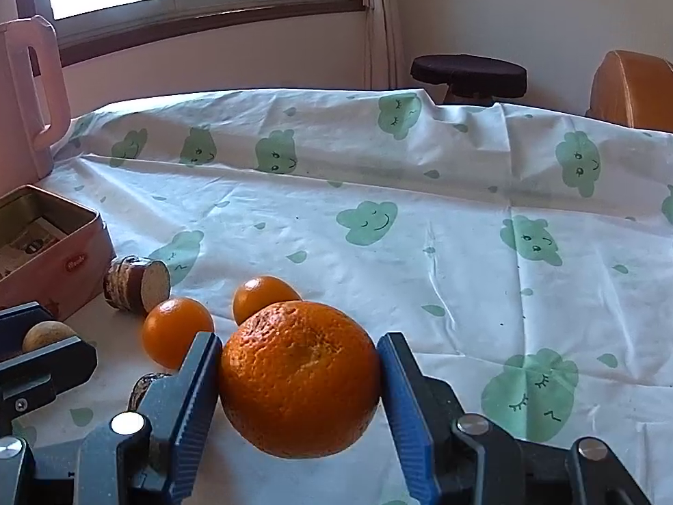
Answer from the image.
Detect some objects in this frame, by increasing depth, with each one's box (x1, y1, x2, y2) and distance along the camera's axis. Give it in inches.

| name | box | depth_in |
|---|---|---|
| brown cork stopper | [103, 256, 170, 315] | 8.9 |
| black round stool | [411, 54, 527, 105] | 67.4 |

